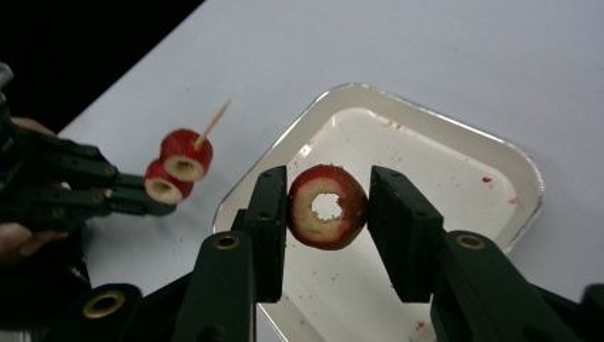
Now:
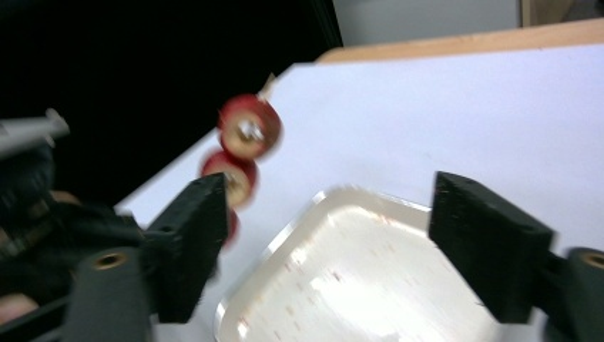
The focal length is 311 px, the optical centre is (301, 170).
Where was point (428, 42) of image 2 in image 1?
out of view
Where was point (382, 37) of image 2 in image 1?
out of view
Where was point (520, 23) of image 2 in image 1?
out of view
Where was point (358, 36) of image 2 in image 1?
out of view
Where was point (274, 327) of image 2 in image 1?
hidden
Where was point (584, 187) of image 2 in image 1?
out of view
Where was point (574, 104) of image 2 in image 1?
out of view
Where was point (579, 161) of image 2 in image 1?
out of view
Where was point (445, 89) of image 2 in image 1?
out of view
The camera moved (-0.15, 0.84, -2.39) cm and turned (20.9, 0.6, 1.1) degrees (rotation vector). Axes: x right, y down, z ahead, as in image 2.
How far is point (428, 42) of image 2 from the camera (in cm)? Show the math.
Same point in image 1: out of view, so can't triangulate
Depth ~ 47.6 cm
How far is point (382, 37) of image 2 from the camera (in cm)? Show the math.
Same point in image 1: out of view, so can't triangulate
Depth ~ 164.2 cm
